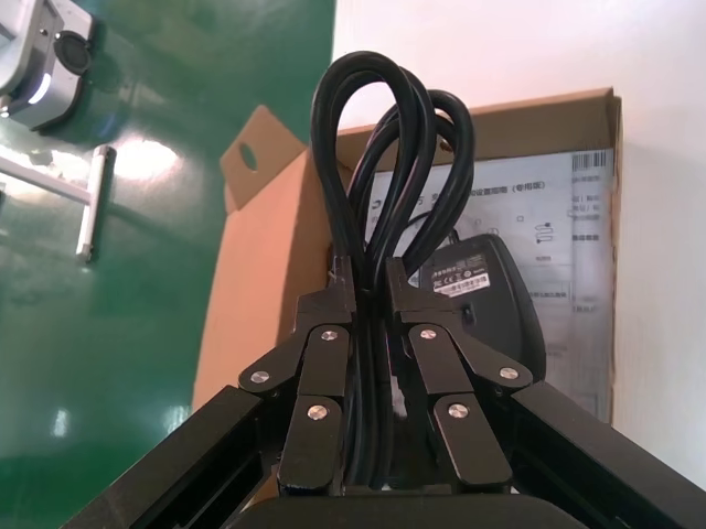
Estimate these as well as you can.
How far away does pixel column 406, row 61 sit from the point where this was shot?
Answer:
36.3 centimeters
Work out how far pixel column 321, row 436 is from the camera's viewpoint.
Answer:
8.9 centimeters
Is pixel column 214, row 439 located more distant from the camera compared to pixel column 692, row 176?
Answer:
no
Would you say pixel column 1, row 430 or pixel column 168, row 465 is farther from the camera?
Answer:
pixel column 1, row 430
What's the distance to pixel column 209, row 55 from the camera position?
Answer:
183.4 centimeters
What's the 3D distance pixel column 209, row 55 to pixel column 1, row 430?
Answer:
167.5 centimeters
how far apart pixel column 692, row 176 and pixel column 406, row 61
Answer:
20.6 centimeters
